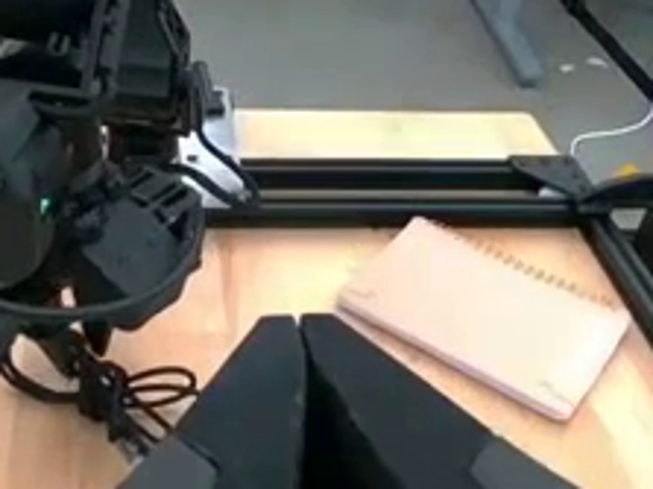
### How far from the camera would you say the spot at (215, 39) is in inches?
Depth: 111.2 inches.

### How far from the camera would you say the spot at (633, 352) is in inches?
Depth: 27.5 inches.

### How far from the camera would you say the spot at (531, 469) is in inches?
Depth: 2.8 inches.

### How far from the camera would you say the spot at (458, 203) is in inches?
Depth: 31.2 inches.

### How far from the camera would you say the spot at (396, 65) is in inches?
Depth: 111.4 inches.

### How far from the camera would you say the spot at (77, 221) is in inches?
Depth: 18.7 inches.

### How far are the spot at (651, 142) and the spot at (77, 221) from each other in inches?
It comes to 93.3 inches.

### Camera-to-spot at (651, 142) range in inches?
103.1 inches.

